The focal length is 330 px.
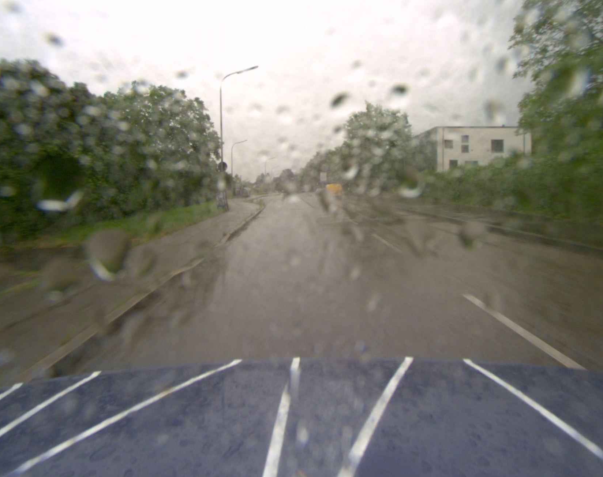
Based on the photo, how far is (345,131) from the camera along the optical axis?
53.4 m

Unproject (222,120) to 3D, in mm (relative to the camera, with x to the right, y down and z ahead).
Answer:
(-4876, -7216, 19489)

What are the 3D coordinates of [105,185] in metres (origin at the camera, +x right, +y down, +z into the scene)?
(-7.24, -1.98, 12.03)

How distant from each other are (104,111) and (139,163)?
2.89m

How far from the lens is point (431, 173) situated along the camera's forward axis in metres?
29.9

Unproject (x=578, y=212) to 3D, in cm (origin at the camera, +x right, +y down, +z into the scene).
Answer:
(926, -91, 1126)

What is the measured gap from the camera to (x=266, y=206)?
2839 cm

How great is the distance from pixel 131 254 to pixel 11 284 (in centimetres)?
263

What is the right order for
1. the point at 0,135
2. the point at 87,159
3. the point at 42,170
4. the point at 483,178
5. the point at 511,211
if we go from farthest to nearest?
the point at 483,178
the point at 511,211
the point at 87,159
the point at 42,170
the point at 0,135

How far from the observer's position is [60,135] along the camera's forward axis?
903cm

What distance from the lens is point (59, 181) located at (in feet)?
30.9

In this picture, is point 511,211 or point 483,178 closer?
point 511,211

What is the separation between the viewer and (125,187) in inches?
557

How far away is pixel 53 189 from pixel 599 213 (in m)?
16.3

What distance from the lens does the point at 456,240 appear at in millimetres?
10292

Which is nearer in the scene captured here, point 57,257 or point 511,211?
point 57,257

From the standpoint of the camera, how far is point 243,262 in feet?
25.6

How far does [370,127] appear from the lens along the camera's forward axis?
51.6m

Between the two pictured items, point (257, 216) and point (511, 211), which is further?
point (257, 216)

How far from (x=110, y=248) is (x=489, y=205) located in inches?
688

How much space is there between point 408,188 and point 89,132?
25.7m

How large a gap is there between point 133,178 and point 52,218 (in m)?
5.85

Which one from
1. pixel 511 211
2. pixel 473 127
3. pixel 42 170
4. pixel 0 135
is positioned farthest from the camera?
pixel 473 127
